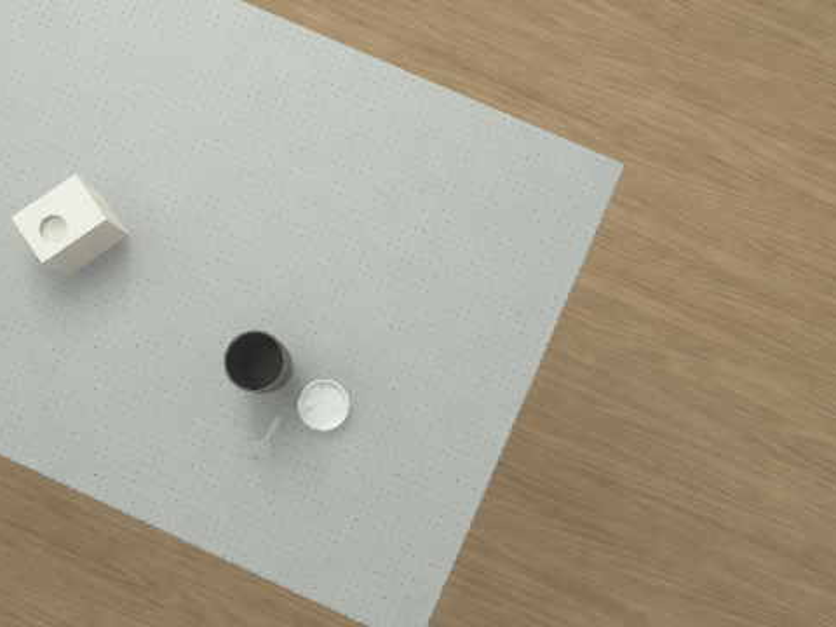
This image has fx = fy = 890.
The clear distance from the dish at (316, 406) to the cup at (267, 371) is 0.019m.
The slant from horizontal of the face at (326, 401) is 0°.
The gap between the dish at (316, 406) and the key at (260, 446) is 0.023m.
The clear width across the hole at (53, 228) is 0.031m.
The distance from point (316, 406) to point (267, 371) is 0.069m.
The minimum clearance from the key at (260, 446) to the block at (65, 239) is 0.275m.
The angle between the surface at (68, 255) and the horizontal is 89°.
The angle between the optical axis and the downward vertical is 7°.
